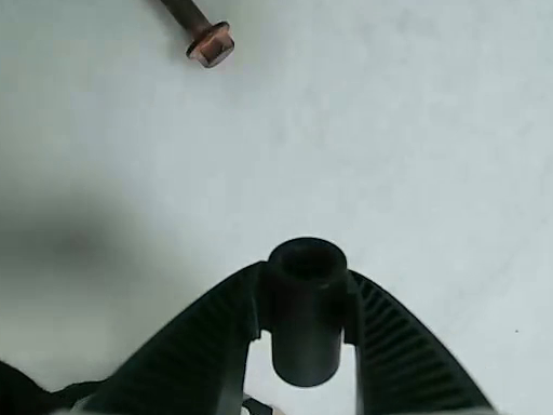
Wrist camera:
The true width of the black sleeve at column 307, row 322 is 20 mm.
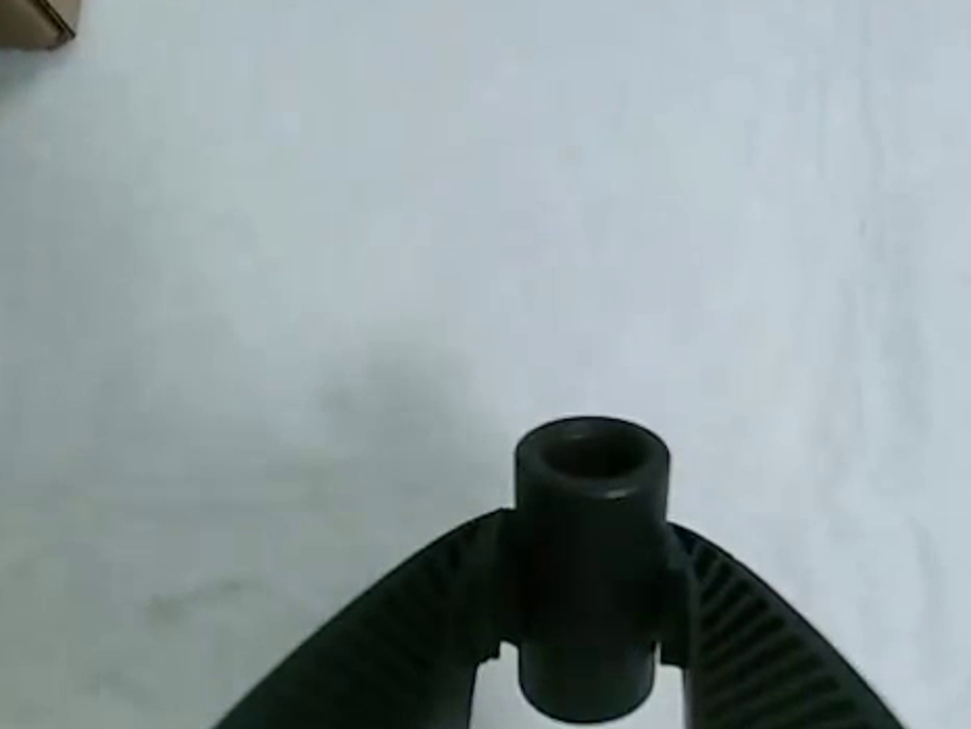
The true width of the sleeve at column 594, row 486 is 22 mm.
